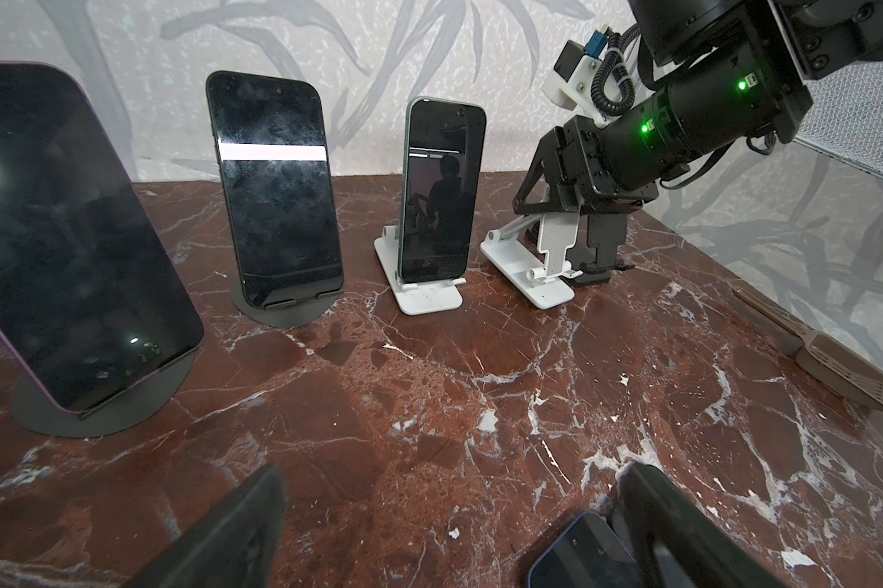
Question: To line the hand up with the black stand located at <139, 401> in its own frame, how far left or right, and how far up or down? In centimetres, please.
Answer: Left: 19.7 cm, then down: 7.3 cm

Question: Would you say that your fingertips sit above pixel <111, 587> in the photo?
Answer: Yes

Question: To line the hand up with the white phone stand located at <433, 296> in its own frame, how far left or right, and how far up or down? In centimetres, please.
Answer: Left: 2.1 cm, then down: 8.1 cm

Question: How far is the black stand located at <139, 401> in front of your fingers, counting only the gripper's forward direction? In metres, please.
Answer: About 0.103 m

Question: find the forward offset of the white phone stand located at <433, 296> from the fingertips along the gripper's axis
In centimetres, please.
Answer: About 24.3 cm

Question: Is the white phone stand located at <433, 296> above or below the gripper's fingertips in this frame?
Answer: Above

